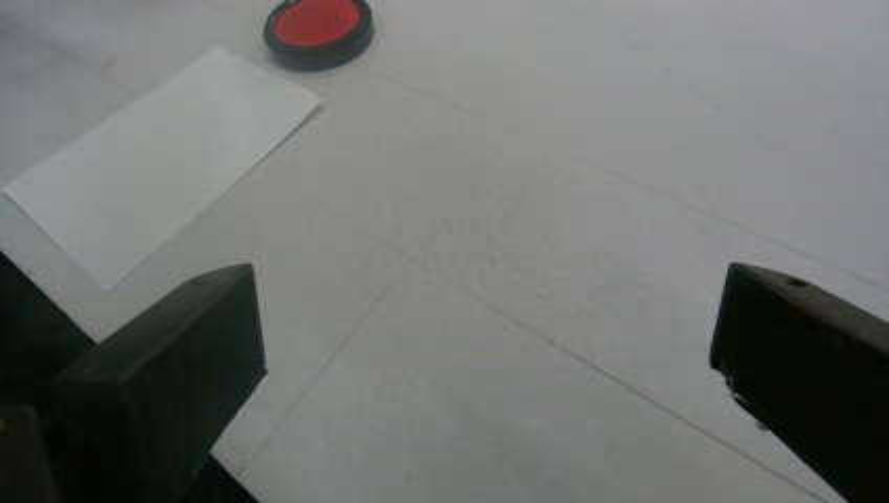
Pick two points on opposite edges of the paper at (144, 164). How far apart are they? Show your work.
Physical span: about 14.4 cm
Endpoints: (54, 240), (256, 70)
Apparent span = sqrt((256 - 54)^2 + (240 - 70)^2) = 264 px
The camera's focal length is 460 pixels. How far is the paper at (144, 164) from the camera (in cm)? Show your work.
Depth = focal length * physical span / apparent span = 460 * 14.4 / 264 = 25.1 cm
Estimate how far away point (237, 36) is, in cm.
30.5
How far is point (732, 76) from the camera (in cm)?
24.9
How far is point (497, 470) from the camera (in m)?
0.158
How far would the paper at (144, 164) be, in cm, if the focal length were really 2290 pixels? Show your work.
Depth = focal length * physical span / apparent span = 2290 * 14.4 / 264 = 124.9 cm
